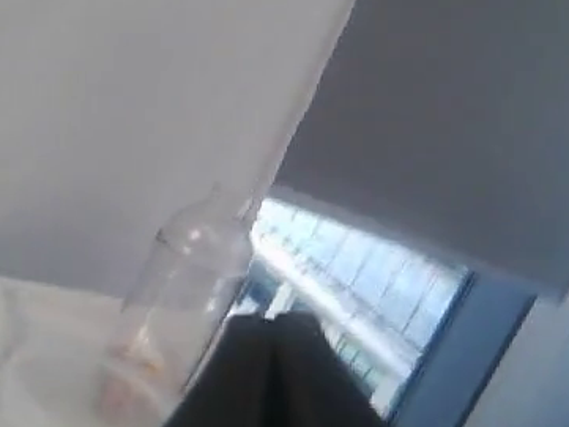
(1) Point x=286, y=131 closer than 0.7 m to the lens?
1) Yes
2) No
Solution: 2) No
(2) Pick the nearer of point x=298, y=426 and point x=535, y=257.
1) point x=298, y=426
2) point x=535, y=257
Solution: 1) point x=298, y=426
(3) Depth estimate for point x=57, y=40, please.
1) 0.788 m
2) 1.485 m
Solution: 1) 0.788 m
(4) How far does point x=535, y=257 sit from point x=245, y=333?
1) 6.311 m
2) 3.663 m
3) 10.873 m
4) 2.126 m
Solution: 4) 2.126 m
